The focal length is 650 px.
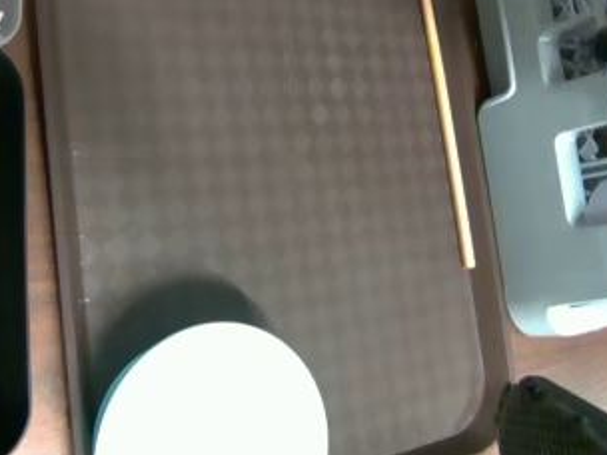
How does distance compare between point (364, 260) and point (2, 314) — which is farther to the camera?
point (364, 260)

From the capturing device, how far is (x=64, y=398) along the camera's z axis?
1.021 ft

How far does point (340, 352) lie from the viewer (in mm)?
403

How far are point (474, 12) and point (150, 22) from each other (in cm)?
26.4

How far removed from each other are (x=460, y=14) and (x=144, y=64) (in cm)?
25.8

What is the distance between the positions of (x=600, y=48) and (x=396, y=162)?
149 mm

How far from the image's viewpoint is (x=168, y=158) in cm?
35.2

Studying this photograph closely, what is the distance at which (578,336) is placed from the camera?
0.528 metres

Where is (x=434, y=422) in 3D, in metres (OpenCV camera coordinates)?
(0.082, 0.124, 0.440)

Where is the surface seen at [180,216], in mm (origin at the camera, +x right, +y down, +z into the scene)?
(-68, -6, 353)

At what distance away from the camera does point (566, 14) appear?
0.443m

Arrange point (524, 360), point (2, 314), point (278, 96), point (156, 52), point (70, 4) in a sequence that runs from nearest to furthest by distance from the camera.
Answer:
point (2, 314) → point (70, 4) → point (156, 52) → point (278, 96) → point (524, 360)

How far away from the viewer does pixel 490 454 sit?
0.469 metres

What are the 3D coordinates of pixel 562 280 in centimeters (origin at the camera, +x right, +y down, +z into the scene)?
(16.9, 3.4, 45.5)

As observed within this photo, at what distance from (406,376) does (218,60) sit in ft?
0.756

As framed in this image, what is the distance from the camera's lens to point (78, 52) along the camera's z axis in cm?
32.9

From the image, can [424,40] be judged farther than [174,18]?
Yes

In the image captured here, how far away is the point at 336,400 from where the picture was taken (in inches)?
15.68

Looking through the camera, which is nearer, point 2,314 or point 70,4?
point 2,314

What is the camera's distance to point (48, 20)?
32.0cm

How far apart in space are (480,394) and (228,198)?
22.7 centimetres

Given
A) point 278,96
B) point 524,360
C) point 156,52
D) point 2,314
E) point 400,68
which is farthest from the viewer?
point 524,360

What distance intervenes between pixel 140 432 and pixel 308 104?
8.53 inches
